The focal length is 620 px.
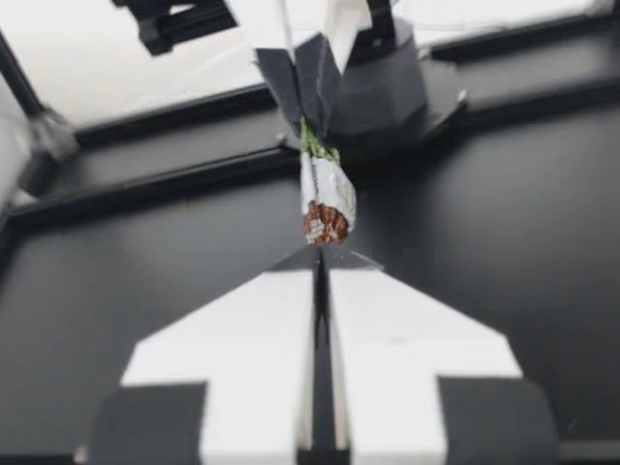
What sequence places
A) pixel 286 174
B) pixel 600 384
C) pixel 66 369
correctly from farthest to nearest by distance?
pixel 286 174, pixel 66 369, pixel 600 384

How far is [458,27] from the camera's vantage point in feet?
2.44

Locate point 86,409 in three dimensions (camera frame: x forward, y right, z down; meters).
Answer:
(0.464, -0.183, 0.136)

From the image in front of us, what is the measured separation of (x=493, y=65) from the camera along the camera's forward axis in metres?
0.66

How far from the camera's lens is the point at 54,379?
1.634 feet

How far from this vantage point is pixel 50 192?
74.0 cm

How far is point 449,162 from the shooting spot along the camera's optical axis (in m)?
0.55

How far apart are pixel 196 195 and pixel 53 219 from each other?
0.18m

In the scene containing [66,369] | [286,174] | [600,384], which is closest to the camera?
[600,384]

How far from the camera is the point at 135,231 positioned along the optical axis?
62.2cm

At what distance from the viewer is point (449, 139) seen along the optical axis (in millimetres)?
579

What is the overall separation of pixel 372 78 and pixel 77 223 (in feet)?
1.16

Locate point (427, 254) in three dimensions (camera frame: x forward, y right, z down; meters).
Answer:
(0.474, 0.075, 0.019)

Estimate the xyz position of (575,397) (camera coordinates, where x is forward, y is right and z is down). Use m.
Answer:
(0.352, 0.140, 0.096)

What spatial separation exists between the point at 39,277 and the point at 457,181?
1.363 feet

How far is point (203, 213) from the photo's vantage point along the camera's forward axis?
23.94 inches

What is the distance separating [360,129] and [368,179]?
0.165 ft

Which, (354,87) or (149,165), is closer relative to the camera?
(354,87)

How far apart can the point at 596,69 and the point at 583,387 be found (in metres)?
0.35

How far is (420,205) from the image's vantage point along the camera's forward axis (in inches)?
20.44

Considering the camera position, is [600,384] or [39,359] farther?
[39,359]

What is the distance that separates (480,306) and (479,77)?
0.31 metres

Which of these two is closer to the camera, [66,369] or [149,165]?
[66,369]
